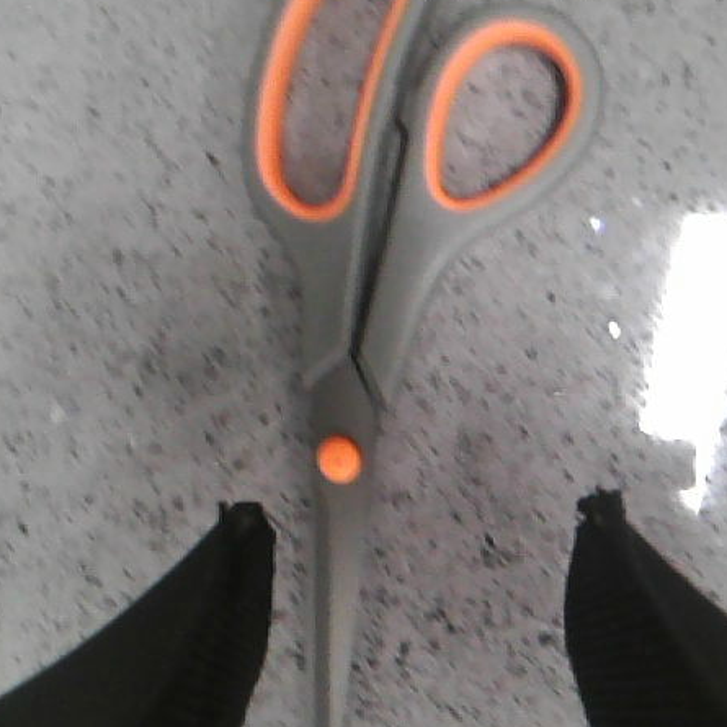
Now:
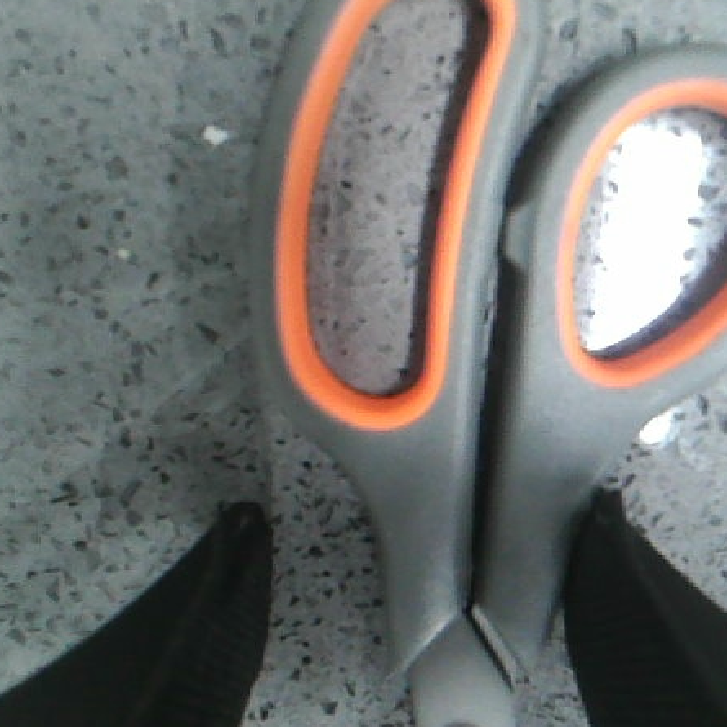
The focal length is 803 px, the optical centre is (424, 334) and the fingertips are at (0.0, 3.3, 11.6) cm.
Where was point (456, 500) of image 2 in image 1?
[352, 276]
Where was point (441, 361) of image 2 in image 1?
[352, 180]
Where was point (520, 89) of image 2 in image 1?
[417, 15]
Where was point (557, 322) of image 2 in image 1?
[424, 162]
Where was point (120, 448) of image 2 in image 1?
[153, 231]
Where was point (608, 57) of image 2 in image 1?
[472, 8]
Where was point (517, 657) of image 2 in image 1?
[380, 392]
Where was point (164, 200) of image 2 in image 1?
[195, 73]
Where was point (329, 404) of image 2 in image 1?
[280, 201]
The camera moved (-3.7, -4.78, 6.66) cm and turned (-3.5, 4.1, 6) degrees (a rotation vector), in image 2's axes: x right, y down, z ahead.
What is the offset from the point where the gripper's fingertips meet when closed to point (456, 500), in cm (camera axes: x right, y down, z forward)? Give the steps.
Match in image 1: (352, 276)
Lens distortion: small
With the camera's turn undone = (352, 276) rotated by (3.5, -4.1, -6) degrees = (285, 237)
Parallax in y = 237 - 500 = -263 px
Pixels from centre = 237 - 334 = -97 px
Depth = (focal length · move down - pixels from centre · move ahead) / parallax = (803 · (-4.78) - (-97) · 6.66) / (-263) = (-3838.34 - (-646.02)) / (-263) = -3192.32 / (-263) = 12.1 cm
Right of the camera = (x - centre x) · depth / focal length = (456 - 424) · 12.1 / 803 = 0.5 cm
Down from the camera = (y - centre y) · depth / focal length = (500 - 334) · 12.1 / 803 = 2.5 cm
Offset = (right, down, depth) - fingertips = (0.5, 2.5, 12.1) - (0.0, 3.3, 11.6) = (0.5, -0.8, 0.5) cm
Between the fingers? maybe
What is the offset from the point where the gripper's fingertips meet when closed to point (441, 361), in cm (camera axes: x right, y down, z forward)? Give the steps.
Match in image 1: (352, 180)
Lens distortion: small
With the camera's turn undone = (352, 180) rotated by (3.5, -4.1, -6) degrees = (274, 138)
Parallax in y = 138 - 361 = -223 px
Pixels from centre = 138 - 334 = -196 px
Depth = (focal length · move down - pixels from centre · move ahead) / parallax = (803 · (-4.78) - (-196) · 6.66) / (-223) = (-3838.34 - (-1305.36)) / (-223) = -2532.98 / (-223) = 11.4 cm
Right of the camera = (x - centre x) · depth / focal length = (441 - 424) · 11.4 / 803 = 0.2 cm
Down from the camera = (y - centre y) · depth / focal length = (361 - 334) · 11.4 / 803 = 0.4 cm
Offset = (right, down, depth) - fingertips = (0.2, 0.4, 11.4) - (0.0, 3.3, 11.6) = (0.2, -2.9, -0.2) cm
Between the fingers? no
